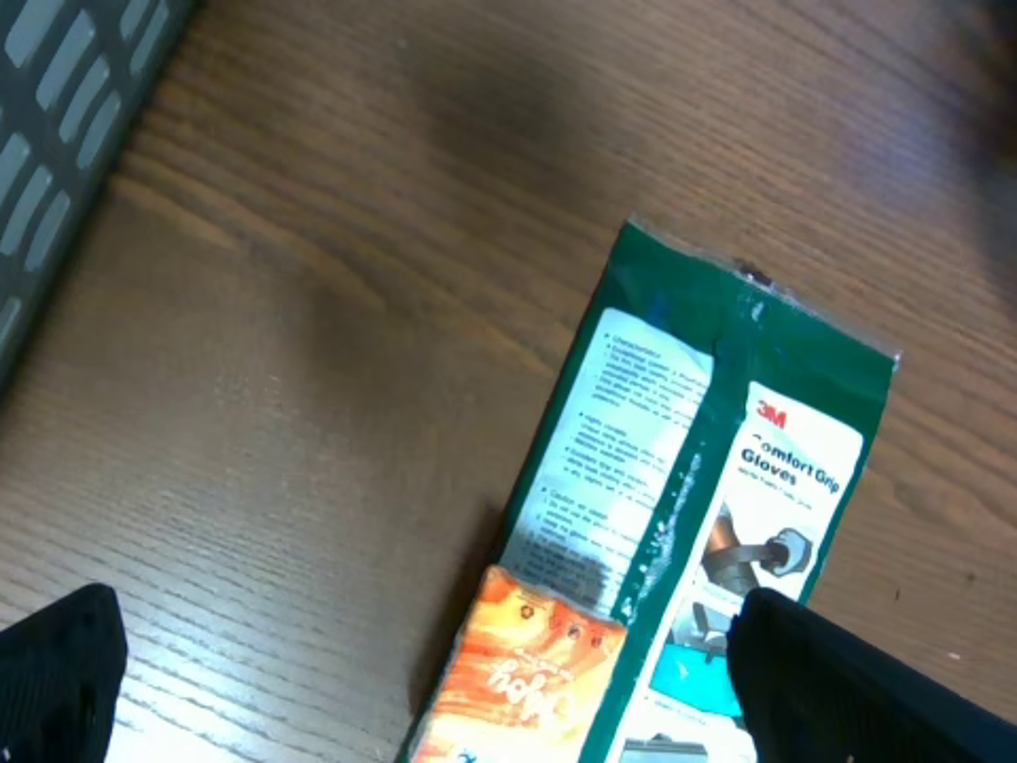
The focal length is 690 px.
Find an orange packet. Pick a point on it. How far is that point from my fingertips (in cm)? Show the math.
Where the fingertips would meet: pixel (414, 627), depth ≈ 9.5 cm
Orange packet: pixel (537, 649), depth ≈ 23.4 cm
Forward = object depth − fingertip depth = 23.4 − 9.5 = 13.9 cm
Right of the fingertips ≈ 4.0 cm
Down from the fingertips ≈ 5.7 cm
Total distance = √(forward² + right² + down²) = √(13.9² + 4.0² + 5.7²) = 15.5 cm
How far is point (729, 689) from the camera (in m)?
0.272
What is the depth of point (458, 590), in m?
0.273
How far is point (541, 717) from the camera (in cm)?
23.1
